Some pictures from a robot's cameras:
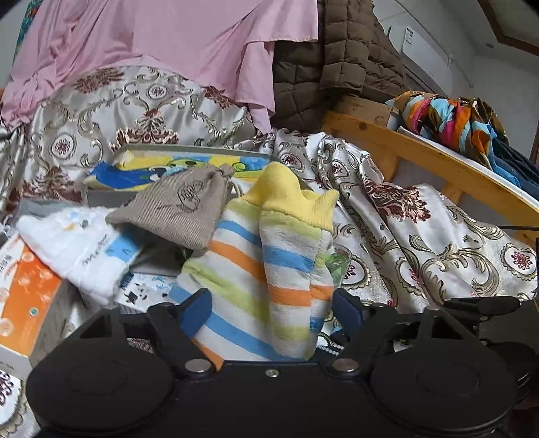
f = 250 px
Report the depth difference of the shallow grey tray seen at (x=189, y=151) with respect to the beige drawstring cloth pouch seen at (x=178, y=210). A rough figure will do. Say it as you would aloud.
three hundred forty-two millimetres

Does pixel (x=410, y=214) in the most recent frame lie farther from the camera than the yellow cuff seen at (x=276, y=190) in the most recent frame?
yes

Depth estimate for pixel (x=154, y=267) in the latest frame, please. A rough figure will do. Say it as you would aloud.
two hundred nine millimetres

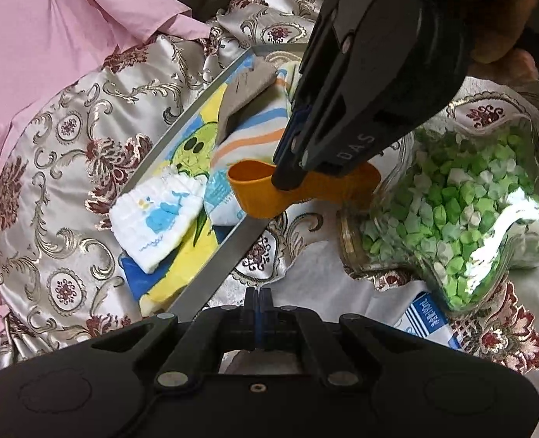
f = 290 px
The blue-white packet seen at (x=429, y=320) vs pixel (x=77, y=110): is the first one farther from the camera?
no

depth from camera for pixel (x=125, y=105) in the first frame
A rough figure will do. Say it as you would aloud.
four hundred sixty-six millimetres

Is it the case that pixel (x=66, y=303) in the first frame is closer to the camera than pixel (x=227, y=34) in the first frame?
yes

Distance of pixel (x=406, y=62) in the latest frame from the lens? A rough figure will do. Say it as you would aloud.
sixty-two millimetres

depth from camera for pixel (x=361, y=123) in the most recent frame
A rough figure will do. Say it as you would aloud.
eighty-six millimetres

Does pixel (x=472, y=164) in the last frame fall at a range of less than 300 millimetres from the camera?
yes

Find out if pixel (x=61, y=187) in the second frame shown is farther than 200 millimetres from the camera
yes

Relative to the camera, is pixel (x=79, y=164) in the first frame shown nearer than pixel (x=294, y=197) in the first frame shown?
no

